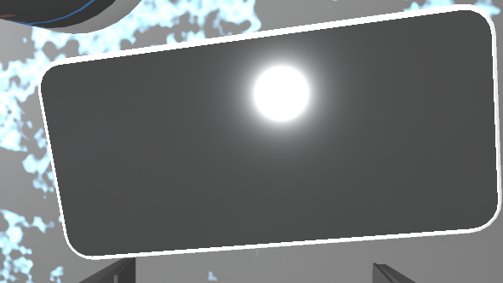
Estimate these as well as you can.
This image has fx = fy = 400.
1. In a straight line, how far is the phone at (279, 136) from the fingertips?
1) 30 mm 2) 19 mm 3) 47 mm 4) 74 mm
3
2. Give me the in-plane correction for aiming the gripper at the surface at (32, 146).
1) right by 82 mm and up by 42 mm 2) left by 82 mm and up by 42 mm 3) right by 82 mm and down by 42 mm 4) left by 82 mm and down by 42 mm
2
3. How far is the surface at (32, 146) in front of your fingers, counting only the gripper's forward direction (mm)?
14 mm
